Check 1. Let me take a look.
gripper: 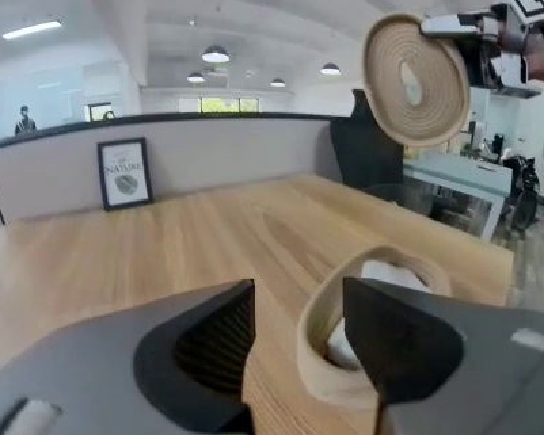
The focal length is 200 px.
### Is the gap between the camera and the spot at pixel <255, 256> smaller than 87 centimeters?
yep

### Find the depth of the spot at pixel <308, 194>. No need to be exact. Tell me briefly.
About 68 centimeters from the camera.

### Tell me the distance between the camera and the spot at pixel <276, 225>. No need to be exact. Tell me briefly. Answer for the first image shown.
50 centimeters or so.

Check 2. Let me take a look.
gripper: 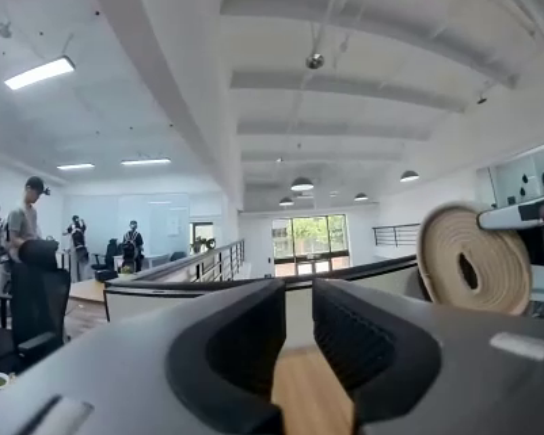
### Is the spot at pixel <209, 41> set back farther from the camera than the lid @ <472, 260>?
yep

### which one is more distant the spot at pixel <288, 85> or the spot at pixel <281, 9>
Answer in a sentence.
It's the spot at pixel <288, 85>.

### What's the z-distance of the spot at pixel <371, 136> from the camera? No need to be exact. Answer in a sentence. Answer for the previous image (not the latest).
It's about 89 centimeters away.

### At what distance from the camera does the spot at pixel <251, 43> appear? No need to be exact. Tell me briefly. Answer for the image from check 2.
About 232 centimeters from the camera.

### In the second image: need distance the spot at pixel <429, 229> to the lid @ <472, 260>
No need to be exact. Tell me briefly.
About 8 centimeters apart.

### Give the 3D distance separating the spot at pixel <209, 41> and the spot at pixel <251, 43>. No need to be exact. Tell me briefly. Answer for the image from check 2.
Looks like 104 centimeters.

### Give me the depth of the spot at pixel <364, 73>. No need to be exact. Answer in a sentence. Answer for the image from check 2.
It's about 292 centimeters away.

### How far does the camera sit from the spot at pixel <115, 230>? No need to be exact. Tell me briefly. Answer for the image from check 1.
Looks like 47 centimeters.

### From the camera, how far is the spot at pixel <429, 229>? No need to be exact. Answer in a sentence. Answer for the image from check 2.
I'd estimate 26 centimeters.

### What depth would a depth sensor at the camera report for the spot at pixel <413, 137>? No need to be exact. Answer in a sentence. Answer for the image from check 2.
The spot at pixel <413, 137> sits about 485 centimeters away.

